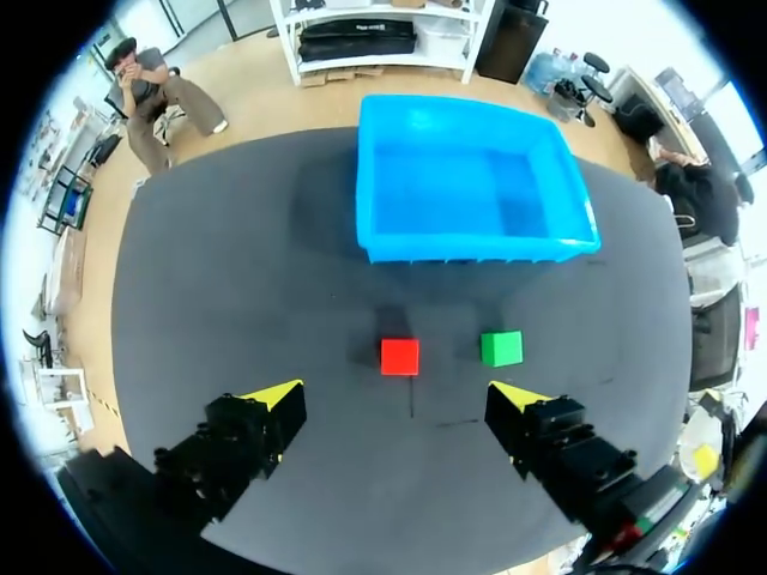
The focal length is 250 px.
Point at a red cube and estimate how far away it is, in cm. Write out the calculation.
Position in the image: (398, 352)
Edges: (381, 357), (418, 357)
Apparent size = 418 - 381 = 37 px
Actual size ≈ 3.0 cm
Distance = focal length * actual size / apparent size = 250 * 3.0 / 37 = 20.3 cm
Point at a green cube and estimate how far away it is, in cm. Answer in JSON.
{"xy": [501, 347], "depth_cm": 20.5}
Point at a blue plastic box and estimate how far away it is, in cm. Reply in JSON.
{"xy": [464, 179], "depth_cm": 25.6}
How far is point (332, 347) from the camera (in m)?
0.225
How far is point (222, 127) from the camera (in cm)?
106.2
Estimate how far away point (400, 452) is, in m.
0.213
